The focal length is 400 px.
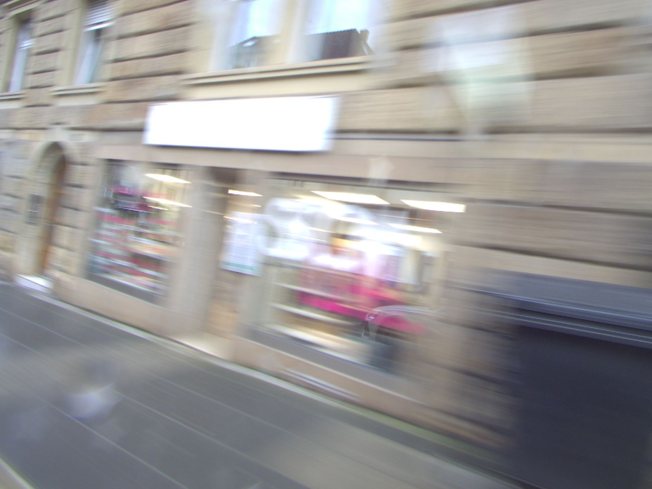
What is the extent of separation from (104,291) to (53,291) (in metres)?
1.53

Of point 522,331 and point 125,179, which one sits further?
point 125,179

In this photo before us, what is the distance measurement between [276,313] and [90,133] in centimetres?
485

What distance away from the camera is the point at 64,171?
8.33 meters

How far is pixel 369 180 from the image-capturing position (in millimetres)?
4122

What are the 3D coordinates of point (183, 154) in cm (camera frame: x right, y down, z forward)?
(-199, -121, 568)

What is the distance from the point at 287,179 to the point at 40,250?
660cm

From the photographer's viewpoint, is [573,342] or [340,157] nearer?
[573,342]

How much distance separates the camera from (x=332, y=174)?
4.35 m

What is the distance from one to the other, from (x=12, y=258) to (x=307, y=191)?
6.52 m

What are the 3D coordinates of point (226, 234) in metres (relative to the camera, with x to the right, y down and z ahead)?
(-1.47, -0.14, 5.99)

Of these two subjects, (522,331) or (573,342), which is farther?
(522,331)

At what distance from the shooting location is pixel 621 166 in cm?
303

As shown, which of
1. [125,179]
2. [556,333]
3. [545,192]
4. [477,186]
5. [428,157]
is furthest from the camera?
[125,179]

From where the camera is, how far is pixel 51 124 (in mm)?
7961

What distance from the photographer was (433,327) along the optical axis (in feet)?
11.8

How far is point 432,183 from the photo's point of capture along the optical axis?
3768 mm

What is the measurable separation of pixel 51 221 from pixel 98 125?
8.72ft

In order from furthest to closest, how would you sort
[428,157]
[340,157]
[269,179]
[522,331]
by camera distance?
[269,179]
[340,157]
[428,157]
[522,331]

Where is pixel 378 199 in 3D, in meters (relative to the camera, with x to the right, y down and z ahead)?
(0.70, -0.58, 5.37)

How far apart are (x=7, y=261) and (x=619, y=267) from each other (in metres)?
10.1

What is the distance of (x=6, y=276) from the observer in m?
8.20

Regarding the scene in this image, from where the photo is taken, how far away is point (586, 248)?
3.07m
